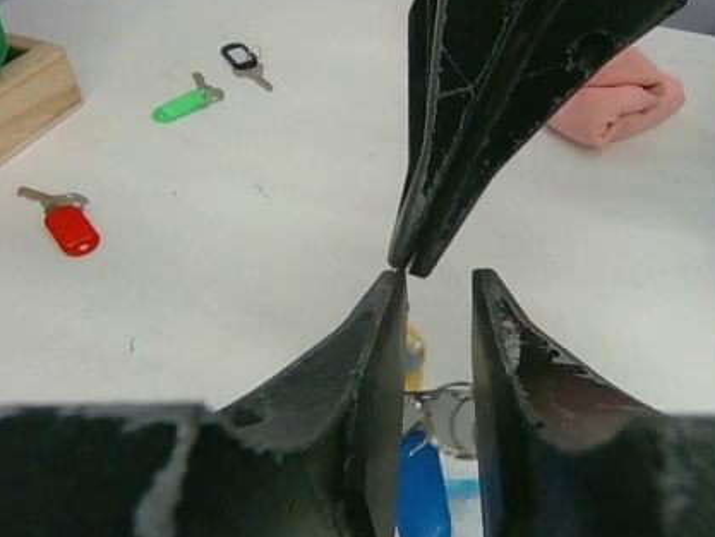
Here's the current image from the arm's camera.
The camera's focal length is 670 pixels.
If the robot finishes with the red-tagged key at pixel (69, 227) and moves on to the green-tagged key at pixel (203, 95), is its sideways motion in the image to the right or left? Right.
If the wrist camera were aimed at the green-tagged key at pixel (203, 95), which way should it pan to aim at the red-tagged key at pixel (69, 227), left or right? Left.
